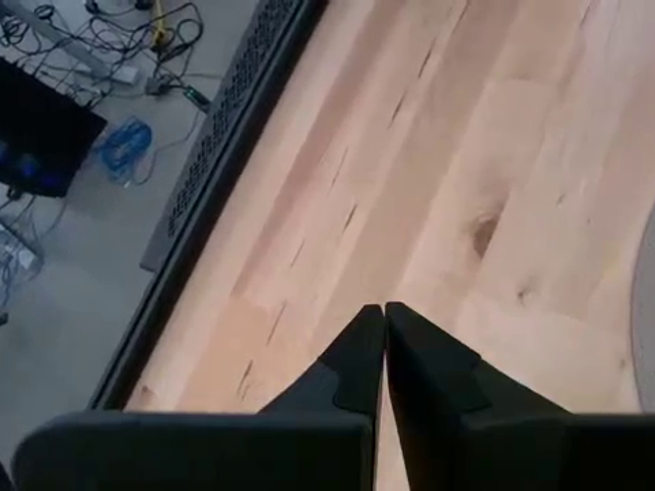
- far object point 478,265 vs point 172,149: Point 172,149.
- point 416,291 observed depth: 0.280 meters.
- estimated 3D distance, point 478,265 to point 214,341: 0.211 meters.
